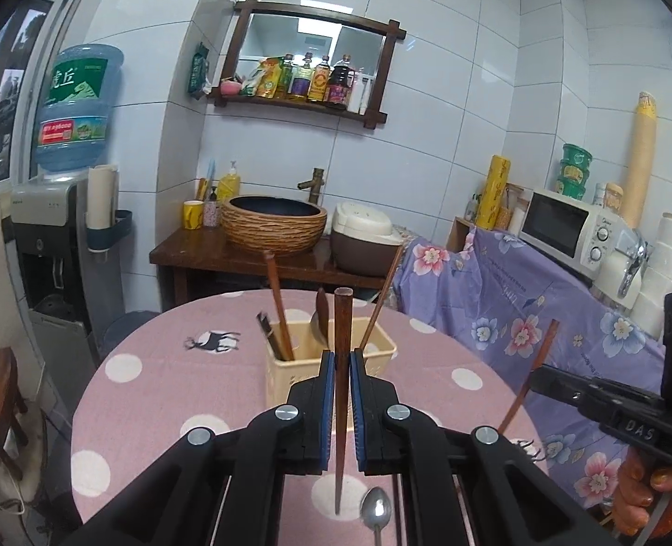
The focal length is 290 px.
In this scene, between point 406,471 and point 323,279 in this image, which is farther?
point 323,279

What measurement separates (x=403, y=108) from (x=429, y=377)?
45.67 inches

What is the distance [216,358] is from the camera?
1.454ft

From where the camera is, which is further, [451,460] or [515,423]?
[515,423]

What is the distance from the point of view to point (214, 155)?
109.9cm

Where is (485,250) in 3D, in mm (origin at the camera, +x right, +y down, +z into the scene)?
(655, -104, 1122)

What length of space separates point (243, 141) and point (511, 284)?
1.247m

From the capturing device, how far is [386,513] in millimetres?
232

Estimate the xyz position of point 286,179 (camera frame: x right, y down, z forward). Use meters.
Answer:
(-0.220, -0.415, 1.198)

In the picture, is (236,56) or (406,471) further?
(236,56)

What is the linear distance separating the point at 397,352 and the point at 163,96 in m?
0.986

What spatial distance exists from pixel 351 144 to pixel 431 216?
0.538m

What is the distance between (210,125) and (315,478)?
1291 mm

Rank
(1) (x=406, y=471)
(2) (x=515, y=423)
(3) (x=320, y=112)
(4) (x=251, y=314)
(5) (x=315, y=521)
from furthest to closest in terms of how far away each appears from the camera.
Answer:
(3) (x=320, y=112), (4) (x=251, y=314), (2) (x=515, y=423), (5) (x=315, y=521), (1) (x=406, y=471)

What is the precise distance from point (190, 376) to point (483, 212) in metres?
1.289

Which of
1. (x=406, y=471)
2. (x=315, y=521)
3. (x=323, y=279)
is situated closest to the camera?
(x=406, y=471)

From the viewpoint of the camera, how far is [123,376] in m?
0.340

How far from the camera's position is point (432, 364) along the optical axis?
546mm

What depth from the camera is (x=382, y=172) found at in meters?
1.250

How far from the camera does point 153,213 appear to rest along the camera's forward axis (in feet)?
2.571

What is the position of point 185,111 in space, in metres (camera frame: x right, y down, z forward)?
(-0.547, -0.592, 0.802)

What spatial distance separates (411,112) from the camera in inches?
45.08

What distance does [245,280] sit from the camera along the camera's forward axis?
1156mm
